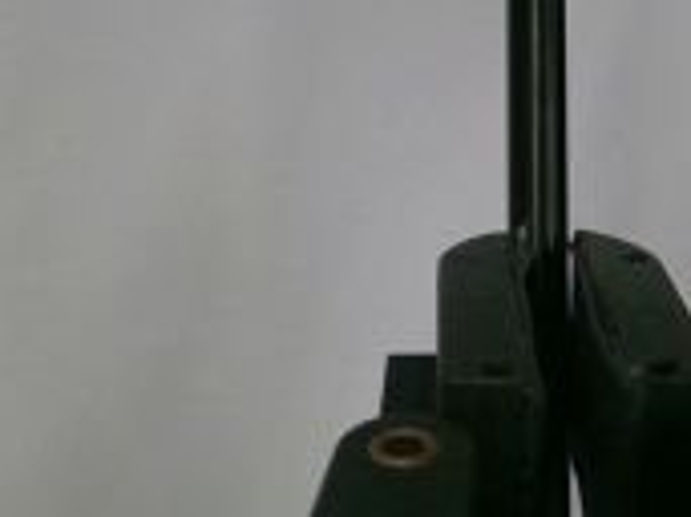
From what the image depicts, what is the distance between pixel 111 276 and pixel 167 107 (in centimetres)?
4.3

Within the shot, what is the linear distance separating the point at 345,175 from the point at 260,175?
0.064 ft

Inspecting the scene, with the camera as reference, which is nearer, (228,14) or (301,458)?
(301,458)

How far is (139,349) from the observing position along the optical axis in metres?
0.196

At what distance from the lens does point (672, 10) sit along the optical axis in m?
0.210

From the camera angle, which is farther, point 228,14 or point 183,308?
point 228,14

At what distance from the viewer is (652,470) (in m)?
0.072

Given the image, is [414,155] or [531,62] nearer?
[531,62]

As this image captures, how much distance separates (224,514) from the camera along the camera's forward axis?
7.25 inches

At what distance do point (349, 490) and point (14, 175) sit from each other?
6.61 inches

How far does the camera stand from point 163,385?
19.4 centimetres

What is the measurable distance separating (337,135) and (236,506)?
8.6 cm

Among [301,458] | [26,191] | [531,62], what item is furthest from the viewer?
[26,191]

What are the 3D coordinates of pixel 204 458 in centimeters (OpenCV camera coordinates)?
(-2.9, 4.2, 18.8)

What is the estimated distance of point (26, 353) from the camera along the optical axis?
199 millimetres

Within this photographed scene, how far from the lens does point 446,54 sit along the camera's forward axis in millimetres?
211

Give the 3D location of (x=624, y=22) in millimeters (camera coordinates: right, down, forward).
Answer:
(69, -59, 210)

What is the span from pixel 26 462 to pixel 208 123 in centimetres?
8.4

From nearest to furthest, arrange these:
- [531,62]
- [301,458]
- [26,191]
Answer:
1. [531,62]
2. [301,458]
3. [26,191]

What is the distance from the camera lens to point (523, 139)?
0.090m

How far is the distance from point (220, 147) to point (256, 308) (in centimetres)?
4.0

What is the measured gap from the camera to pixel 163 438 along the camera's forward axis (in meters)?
0.190

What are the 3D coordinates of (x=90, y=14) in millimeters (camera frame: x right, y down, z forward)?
(-61, -60, 223)
